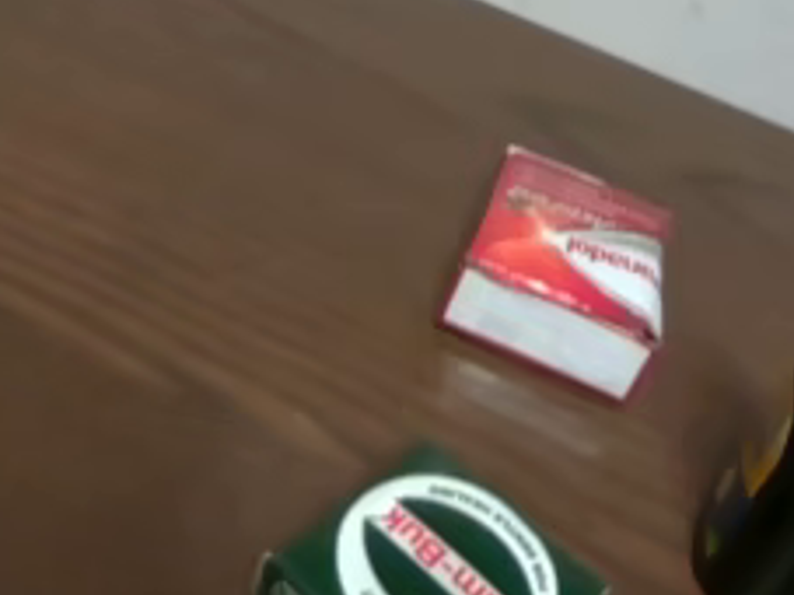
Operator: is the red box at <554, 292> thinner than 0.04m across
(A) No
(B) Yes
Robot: A
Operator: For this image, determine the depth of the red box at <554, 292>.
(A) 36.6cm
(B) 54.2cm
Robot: A
